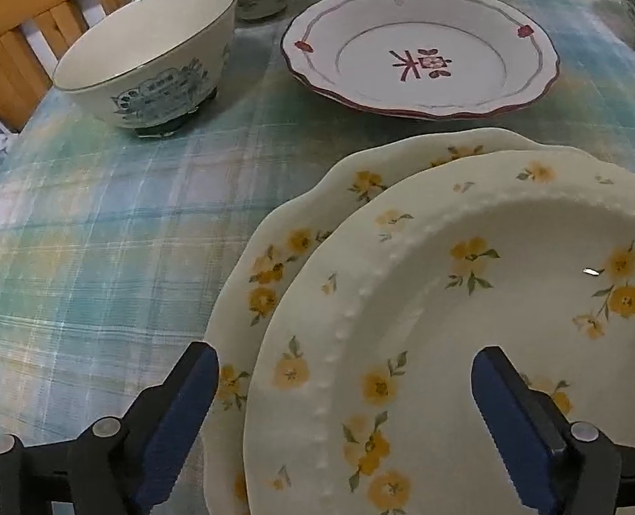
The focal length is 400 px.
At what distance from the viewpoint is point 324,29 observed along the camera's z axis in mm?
242

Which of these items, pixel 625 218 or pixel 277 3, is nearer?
pixel 625 218

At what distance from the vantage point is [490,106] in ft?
0.555

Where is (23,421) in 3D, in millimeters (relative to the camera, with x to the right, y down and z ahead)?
(-160, 90, 157)

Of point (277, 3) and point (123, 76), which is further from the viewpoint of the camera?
point (277, 3)

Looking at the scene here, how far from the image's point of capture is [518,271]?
139 millimetres

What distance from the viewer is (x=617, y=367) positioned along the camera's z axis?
117 millimetres

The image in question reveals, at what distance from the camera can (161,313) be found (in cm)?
17.8

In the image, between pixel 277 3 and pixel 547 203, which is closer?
pixel 547 203

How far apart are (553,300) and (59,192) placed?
0.984 ft

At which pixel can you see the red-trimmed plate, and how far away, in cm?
[421,49], 24.2 cm

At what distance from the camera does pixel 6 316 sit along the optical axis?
0.629 feet

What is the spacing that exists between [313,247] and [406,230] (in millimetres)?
39

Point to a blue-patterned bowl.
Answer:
(144, 56)

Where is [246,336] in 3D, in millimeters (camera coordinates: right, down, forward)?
(-25, 28, 135)

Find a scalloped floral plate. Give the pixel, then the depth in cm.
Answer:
[287, 236], 15.0 cm

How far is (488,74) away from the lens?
0.220 meters

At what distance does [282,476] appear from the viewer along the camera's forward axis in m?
0.100

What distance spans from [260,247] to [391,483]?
0.315ft

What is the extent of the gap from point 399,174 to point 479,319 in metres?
0.068

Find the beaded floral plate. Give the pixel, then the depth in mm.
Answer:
(519, 307), 137 mm
